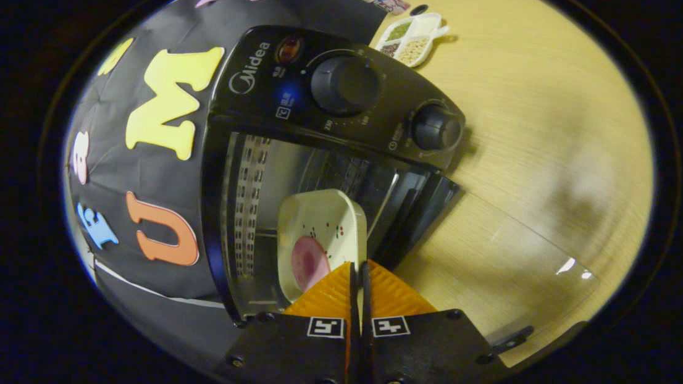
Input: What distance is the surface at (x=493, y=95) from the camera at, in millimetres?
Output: The camera is 127 millimetres from the surface at (x=493, y=95).
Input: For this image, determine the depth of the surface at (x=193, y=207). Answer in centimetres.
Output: The surface at (x=193, y=207) sits about 46.8 centimetres away.
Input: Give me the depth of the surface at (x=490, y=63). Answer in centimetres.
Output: Close to 11.8 centimetres.
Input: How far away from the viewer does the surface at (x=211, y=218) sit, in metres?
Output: Somewhere near 0.103 metres.
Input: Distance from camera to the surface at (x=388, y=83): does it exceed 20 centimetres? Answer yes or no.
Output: no
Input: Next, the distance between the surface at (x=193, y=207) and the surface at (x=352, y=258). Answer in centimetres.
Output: The distance is about 56.1 centimetres.
